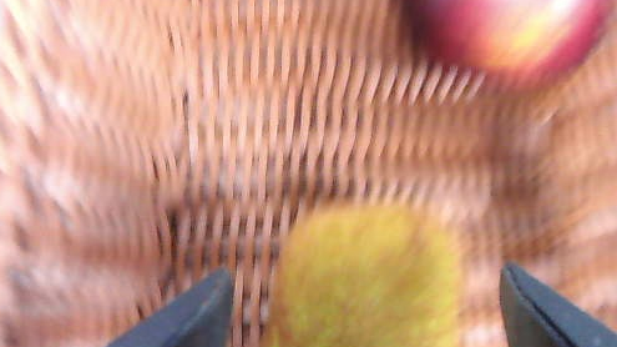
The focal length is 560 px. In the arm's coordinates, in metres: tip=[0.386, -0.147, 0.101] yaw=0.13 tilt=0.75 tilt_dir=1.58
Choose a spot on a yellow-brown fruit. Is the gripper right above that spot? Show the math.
Yellow-brown fruit: at (362, 326)
Going straight down, the gripper lands at: (364, 294)
Gap right in the picture ≈ -0.001 m
Gap up in the picture ≈ -0.007 m
Picture right, in the arm's axes = (cos(yaw), sin(yaw)) = (cos(0.13), sin(0.13)) = (0.992, 0.130)
Picture up, in the arm's axes = (-sin(yaw), cos(yaw)) = (-0.130, 0.992)
Move = gap right · picture right + gap up · picture up = -0.001 · (0.992, 0.130) + (-0.007) · (-0.130, 0.992) = (0.000, -0.007) m
Goal = tip + move = (0.386, -0.147) + (0.000, -0.007) = (0.386, -0.154) m
Length of the move = √(0.000² + (-0.007)²) = 0.007 m
Lined up (within 0.02 m)? 0.007 < 0.02, so yes
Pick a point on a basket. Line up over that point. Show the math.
Basket: at (111, 160)
Going straight down, the gripper lands at: (364, 294)
Gap right in the picture ≈ -0.072 m
Gap up in the picture ≈ 0.039 m
Picture right, in the arm's axes = (cos(yaw), sin(yaw)) = (cos(0.13), sin(0.13)) = (0.992, 0.130)
Picture up, in the arm's axes = (-sin(yaw), cos(yaw)) = (-0.130, 0.992)
Move = gap right · picture right + gap up · picture up = -0.072 · (0.992, 0.130) + 0.039 · (-0.130, 0.992) = (-0.076, 0.029) m
Goal = tip + move = (0.386, -0.147) + (-0.076, 0.029) = (0.310, -0.118) m
Length of the move = √((-0.076)² + 0.029²) = 0.081 m
Lined up before moving (within 0.02 m)? 0.081 ≥ 0.02, so no
